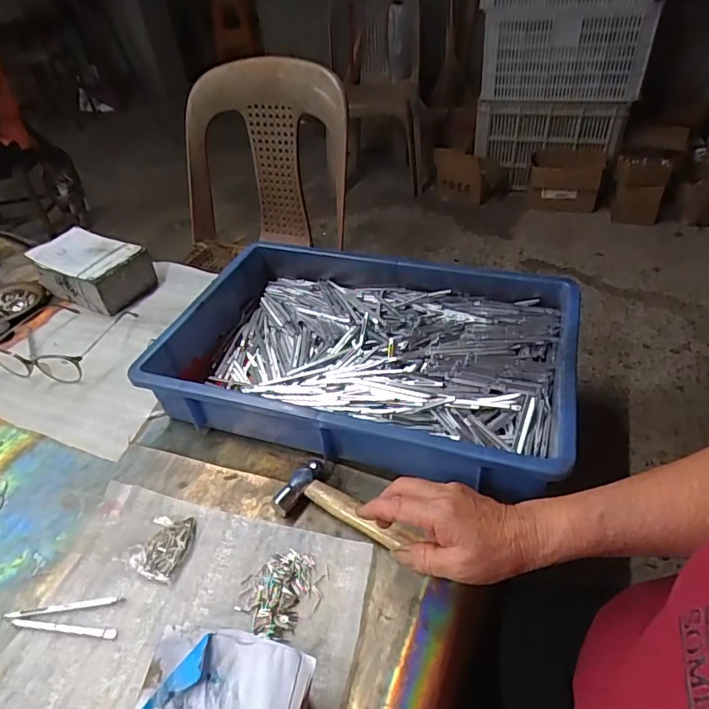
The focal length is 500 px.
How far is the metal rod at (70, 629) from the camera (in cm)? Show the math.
Edge pixels: (11, 624), (117, 635)
True size ~ 8.4 cm
Size in pixels = sqrt((117 - 11)**2 + (635 - 624)**2) = 107 px
Depth = focal length * true size / size in pixels = 500 * 8.4 / 107 = 39.3 cm
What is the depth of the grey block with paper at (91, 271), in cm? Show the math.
Edge pixels: (26, 252), (152, 289)
True size ~ 20.0 cm
Size in pixels = sqrt((152 - 26)**2 + (289 - 252)**2) = 131 px
Depth = focal length * true size / size in pixels = 500 * 20.0 / 131 = 76.3 cm
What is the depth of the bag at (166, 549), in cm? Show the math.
Edge pixels: (191, 517), (149, 580)
True size ~ 6.7 cm
Size in pixels = sqrt((191 - 149)**2 + (580 - 517)**2) = 76 px
Depth = focal length * true size / size in pixels = 500 * 6.7 / 76 = 44.1 cm
